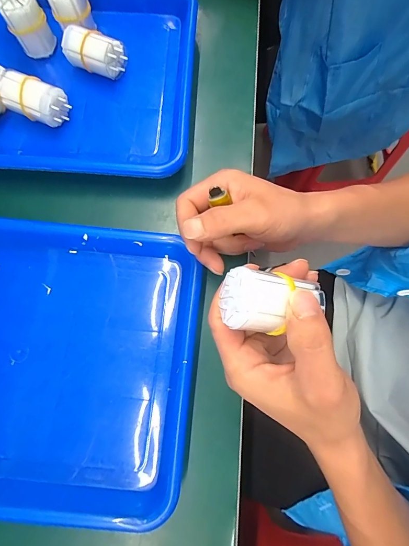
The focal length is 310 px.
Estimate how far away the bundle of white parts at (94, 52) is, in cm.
34.8
